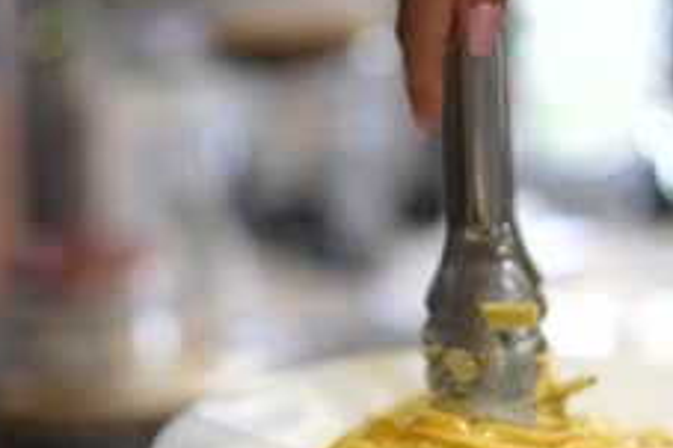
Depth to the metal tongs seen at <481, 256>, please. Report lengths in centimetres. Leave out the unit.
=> 103.9
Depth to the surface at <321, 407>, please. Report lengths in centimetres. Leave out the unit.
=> 110.0
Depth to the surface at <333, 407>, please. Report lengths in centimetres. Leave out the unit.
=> 109.9
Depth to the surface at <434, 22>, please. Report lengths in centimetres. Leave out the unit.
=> 99.7
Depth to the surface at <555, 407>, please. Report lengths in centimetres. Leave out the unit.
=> 105.9
